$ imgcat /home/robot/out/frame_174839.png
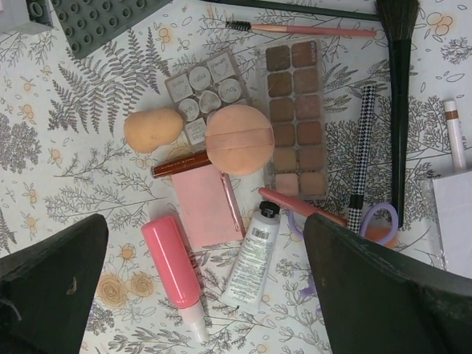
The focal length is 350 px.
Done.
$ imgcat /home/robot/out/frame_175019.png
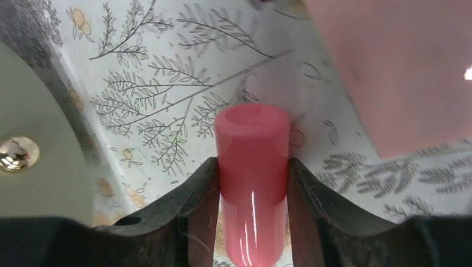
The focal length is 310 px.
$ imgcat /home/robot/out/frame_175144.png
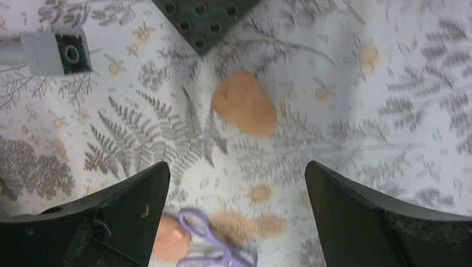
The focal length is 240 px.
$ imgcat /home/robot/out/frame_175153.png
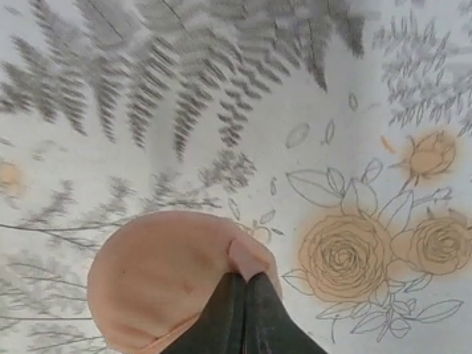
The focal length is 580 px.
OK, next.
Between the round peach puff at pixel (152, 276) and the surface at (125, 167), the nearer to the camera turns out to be the round peach puff at pixel (152, 276).
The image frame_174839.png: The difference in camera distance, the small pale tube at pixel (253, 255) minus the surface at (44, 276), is 22.2 cm.
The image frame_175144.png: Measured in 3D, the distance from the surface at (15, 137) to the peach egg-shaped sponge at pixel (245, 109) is 25.3 cm.
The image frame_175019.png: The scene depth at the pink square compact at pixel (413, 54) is 9.4 cm.
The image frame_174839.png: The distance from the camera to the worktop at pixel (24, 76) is 35.8 cm.
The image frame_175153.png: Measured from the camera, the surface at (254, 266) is 14.3 cm away.
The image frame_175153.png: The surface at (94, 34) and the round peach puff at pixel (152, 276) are 13.1 cm apart.
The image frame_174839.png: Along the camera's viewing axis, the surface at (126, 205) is 35.4 cm out.
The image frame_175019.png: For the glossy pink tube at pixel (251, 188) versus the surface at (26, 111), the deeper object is the surface at (26, 111).
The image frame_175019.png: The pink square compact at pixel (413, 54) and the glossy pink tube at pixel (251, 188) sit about 7.9 cm from each other.
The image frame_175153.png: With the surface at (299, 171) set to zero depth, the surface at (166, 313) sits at -9.7 cm.
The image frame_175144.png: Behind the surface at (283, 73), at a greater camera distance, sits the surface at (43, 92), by 3.6 cm.
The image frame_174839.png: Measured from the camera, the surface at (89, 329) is 39.8 cm away.
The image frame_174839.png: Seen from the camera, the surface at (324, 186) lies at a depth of 29.6 cm.
